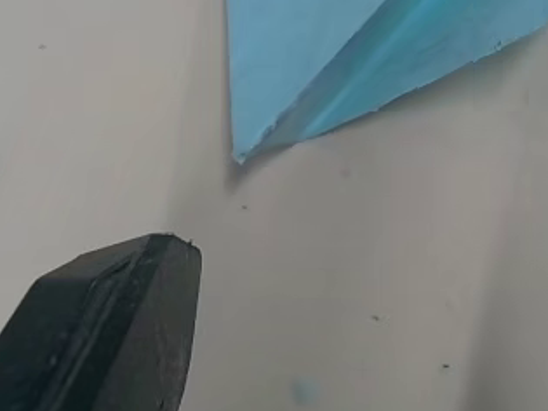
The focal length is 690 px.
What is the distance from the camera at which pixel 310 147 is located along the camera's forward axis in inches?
7.15

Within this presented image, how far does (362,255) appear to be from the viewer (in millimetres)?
165

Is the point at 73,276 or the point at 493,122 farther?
the point at 493,122

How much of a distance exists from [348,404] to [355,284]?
0.03 meters

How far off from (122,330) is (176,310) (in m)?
0.02

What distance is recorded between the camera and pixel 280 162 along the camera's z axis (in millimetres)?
180

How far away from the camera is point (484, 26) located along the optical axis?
0.648 ft

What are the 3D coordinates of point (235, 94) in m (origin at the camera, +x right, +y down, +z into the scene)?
(-0.010, -0.031, 0.192)

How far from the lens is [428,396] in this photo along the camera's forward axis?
146 millimetres

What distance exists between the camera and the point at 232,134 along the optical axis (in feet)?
0.61

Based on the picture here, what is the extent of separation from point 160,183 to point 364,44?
7.1cm

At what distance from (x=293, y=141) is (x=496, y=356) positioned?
0.254 feet

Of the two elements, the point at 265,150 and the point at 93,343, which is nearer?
the point at 93,343

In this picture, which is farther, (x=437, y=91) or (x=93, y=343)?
(x=437, y=91)

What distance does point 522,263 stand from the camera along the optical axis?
159mm

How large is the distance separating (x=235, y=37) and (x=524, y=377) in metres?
0.12

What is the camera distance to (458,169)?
174mm

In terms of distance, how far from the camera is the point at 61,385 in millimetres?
63

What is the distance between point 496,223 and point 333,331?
49 mm

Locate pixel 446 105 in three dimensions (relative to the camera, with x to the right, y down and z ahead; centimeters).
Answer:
(4.7, -2.8, 18.4)

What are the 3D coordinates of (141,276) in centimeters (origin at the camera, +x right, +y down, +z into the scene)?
(-1.5, 0.8, 7.9)
